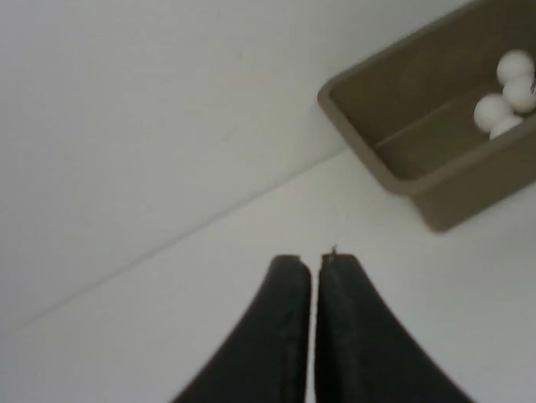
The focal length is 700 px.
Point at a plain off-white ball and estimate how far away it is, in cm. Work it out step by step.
Location: (514, 67)
Opposite edges: (496, 72), (531, 58)
Apparent size = sqrt((531 - 496)^2 + (72 - 58)^2) = 38 px
Actual size: about 4.1 cm
Distance = focal length * actual size / apparent size = 700 * 4.1 / 38 = 75.5 cm
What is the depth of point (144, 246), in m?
0.80
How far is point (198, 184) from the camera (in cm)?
78.4
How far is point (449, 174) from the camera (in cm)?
59.1
